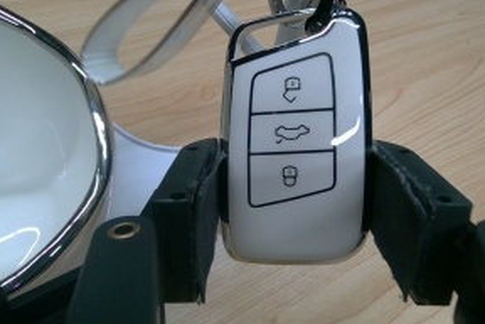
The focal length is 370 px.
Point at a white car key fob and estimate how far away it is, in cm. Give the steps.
Position in the image: (295, 130)
Opposite edges: (223, 136), (369, 136)
Apparent size = 369 − 223 = 146 px
Real size ≈ 3.8 cm
Depth = focal length × real size ÷ apparent size = 370 × 3.8 ÷ 146 = 9.6 cm
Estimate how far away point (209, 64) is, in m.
0.282
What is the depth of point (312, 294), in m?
0.185
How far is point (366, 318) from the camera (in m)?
0.182
